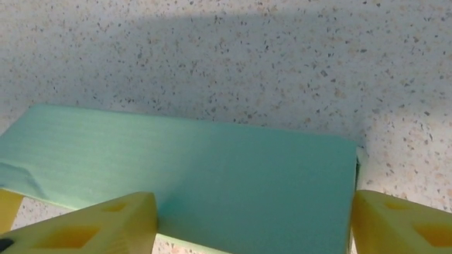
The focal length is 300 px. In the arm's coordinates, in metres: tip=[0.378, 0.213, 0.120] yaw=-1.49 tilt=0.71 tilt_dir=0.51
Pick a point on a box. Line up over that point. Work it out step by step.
Box: at (193, 176)
Where the gripper would land: (253, 207)
Error right in the picture ≈ -0.021 m
Error up in the picture ≈ 0.008 m
Picture right, in the arm's axes = (cos(yaw), sin(yaw)) = (cos(-1.49), sin(-1.49)) = (0.081, -0.997)
Picture up, in the arm's axes = (-sin(yaw), cos(yaw)) = (0.997, 0.081)
Move = error right * picture right + error up * picture up = -0.021 * (0.081, -0.997) + 0.008 * (0.997, 0.081) = (0.006, 0.022) m
Goal = tip + move = (0.378, 0.213) + (0.006, 0.022) = (0.384, 0.235) m
Length of the move = sqrt(0.006^2 + 0.022^2) = 0.023 m
Lined up already (within 0.02 m)? 0.023 >= 0.02, so no
